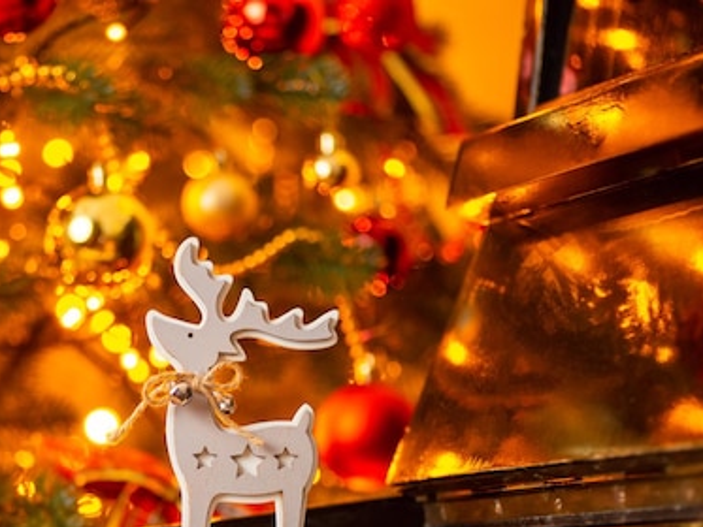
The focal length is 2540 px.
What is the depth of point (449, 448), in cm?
108.7
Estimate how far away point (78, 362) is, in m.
1.750
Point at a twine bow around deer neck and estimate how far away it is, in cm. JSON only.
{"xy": [200, 384], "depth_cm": 102.5}
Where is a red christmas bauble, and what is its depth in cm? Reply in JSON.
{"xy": [360, 433], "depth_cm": 145.2}
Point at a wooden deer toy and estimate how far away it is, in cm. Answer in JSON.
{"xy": [228, 445], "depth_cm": 102.7}
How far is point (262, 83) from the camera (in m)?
1.509
